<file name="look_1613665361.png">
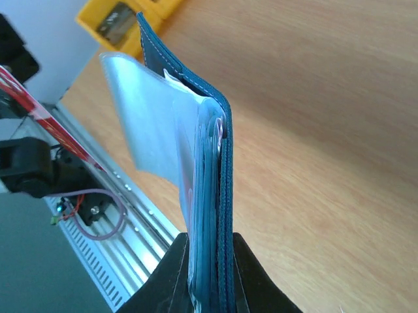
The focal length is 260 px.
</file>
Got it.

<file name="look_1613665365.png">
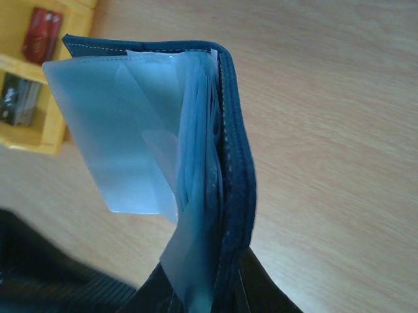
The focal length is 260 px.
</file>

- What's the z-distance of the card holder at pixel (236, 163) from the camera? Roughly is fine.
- About 6 centimeters
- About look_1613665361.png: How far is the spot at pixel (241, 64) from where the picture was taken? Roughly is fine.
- About 45 centimeters
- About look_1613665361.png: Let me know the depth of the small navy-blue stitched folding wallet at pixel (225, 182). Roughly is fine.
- About 7 centimeters
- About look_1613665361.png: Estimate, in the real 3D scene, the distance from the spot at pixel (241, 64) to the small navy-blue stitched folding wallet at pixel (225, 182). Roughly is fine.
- About 41 centimeters
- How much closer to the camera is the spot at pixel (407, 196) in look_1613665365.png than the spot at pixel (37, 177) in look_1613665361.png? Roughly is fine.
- 13 centimeters
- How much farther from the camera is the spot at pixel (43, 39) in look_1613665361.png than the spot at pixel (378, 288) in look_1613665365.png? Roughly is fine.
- 33 centimeters
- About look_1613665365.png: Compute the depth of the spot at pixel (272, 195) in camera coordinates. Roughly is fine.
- About 32 centimeters
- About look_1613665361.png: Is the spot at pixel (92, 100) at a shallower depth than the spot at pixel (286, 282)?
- No
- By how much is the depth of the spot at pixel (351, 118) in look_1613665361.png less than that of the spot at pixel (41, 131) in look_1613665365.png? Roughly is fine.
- 12 centimeters
